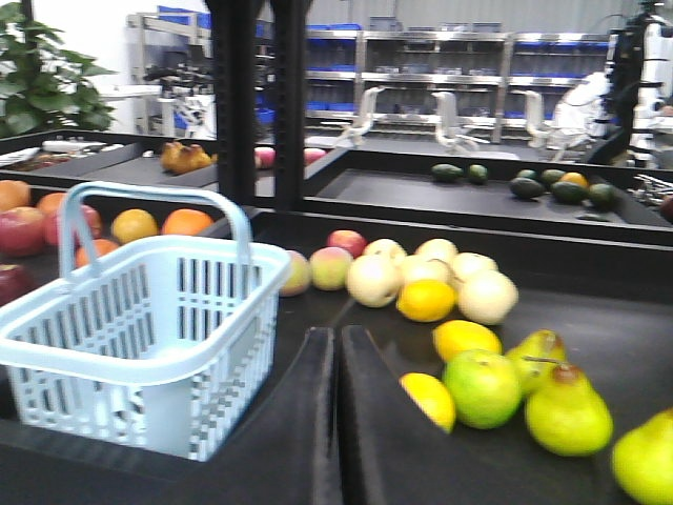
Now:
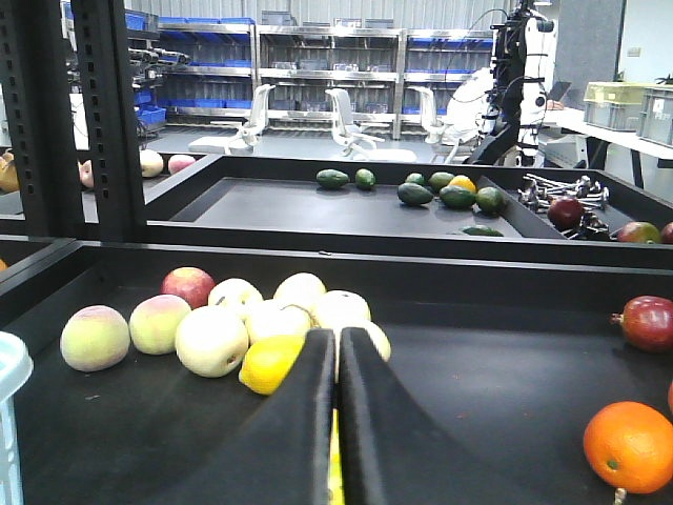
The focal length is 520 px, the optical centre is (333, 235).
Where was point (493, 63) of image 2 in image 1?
[610, 68]
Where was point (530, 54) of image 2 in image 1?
[649, 59]
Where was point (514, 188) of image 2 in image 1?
[625, 187]
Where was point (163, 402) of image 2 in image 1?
[340, 319]
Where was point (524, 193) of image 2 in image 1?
[635, 191]
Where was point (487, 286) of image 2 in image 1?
[598, 262]
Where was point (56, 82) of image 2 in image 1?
[248, 84]
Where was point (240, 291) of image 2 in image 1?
[391, 248]
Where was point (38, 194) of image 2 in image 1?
[230, 170]
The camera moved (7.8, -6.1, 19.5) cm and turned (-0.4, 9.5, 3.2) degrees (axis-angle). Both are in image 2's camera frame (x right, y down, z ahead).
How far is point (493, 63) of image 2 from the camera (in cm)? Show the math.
Same point in image 1: (610, 68)
Lens distortion: small
Without the rotation = (610, 68) rotated by (0.4, -9.5, -3.2) degrees = (499, 64)
Shift in x = 499 − 493 = 6 px, too small to triangulate
Depth ≈ 251.8 cm
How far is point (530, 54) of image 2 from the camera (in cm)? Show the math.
Same point in image 1: (649, 59)
Lens distortion: small
Without the rotation = (649, 59) rotated by (0.4, -9.5, -3.2) degrees = (532, 55)
Shift in x = 532 − 530 = 2 px, too small to triangulate
Depth ≈ 224.7 cm
